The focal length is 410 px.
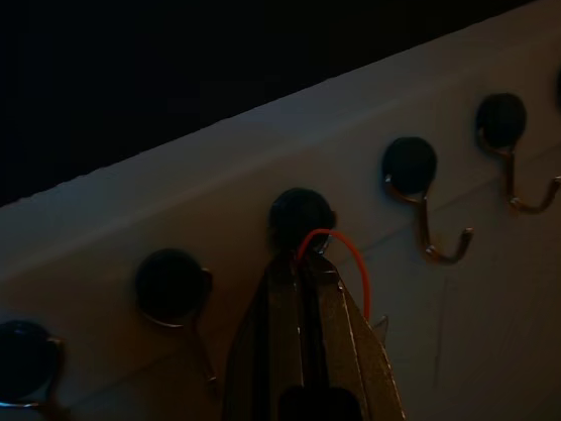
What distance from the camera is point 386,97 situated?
0.467ft

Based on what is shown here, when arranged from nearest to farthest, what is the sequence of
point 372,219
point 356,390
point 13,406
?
point 356,390, point 13,406, point 372,219

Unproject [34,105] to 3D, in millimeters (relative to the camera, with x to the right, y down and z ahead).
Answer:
(-68, -29, 109)

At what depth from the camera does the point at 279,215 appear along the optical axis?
12.0 cm

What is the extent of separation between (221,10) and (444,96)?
85 millimetres

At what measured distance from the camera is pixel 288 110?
5.14 inches

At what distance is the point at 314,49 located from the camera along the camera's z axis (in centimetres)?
13.6

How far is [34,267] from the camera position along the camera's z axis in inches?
4.06

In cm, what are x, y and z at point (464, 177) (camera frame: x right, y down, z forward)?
(6.8, -1.2, 15.3)

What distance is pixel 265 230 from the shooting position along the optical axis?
121mm

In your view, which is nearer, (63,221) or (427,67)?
(63,221)

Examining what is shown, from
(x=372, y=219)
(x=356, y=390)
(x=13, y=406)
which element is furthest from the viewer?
(x=372, y=219)

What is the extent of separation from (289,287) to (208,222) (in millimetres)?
39

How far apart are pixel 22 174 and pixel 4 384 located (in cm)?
5.3

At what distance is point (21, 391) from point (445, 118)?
6.09 inches

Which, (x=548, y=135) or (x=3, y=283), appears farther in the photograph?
(x=548, y=135)

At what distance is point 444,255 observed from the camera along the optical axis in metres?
0.143

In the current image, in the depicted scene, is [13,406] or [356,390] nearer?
[356,390]

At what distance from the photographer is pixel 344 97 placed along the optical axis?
137 mm

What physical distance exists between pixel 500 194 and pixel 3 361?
6.81 inches

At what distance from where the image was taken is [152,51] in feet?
0.391

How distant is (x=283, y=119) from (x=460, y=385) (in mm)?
126

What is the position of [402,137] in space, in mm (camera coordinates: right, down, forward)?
(42, -25, 141)
